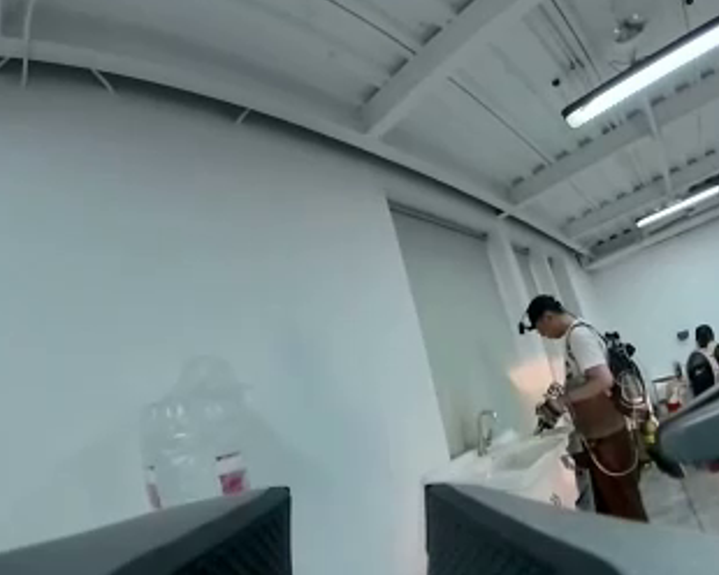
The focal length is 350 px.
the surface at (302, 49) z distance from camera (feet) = 4.8
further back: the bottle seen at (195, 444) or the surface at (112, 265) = surface at (112, 265)
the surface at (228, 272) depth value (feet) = 4.3
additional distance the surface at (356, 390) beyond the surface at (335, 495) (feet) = 0.8
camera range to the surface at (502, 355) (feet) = 8.2
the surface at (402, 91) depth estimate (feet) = 5.4
